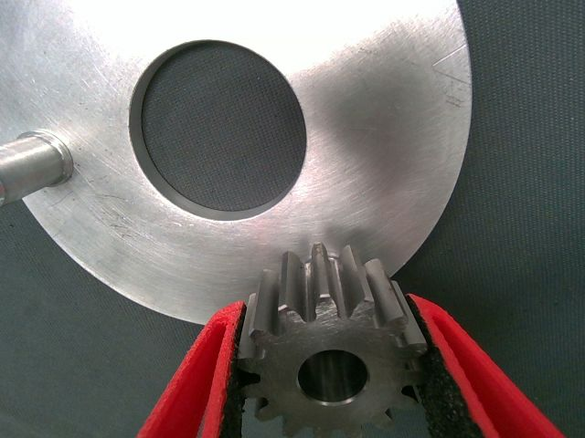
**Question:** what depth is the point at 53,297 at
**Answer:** Approx. 13.3cm.

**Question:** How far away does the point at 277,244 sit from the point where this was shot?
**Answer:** Approx. 11.1cm.

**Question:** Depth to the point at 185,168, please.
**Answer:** Approx. 10.8cm.

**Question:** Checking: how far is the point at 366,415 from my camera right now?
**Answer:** Approx. 8.2cm.

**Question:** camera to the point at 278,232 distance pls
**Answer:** Approx. 10.9cm.

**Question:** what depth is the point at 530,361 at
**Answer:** Approx. 13.3cm.

